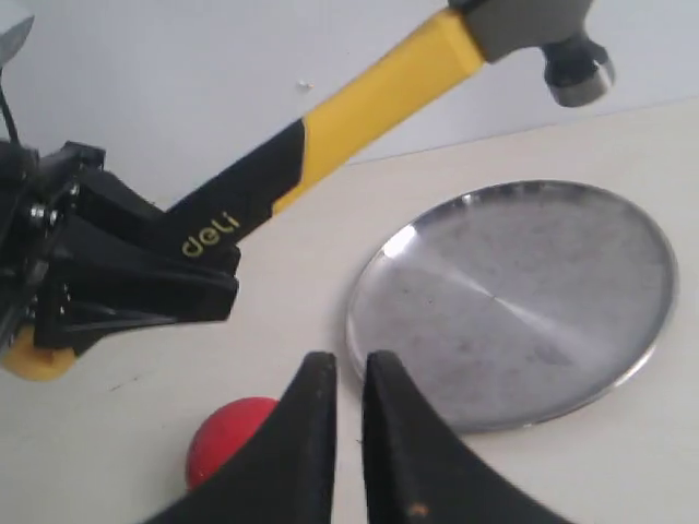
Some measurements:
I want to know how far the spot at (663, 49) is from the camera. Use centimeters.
It's roughly 51.9 cm from the lens.
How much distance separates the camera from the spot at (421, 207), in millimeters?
About 606 mm.
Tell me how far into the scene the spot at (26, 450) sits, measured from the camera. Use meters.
Somewhere near 0.594 m.
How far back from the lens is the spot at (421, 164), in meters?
About 0.673 m.
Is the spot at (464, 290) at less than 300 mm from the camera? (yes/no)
no
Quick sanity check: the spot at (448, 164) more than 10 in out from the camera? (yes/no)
yes
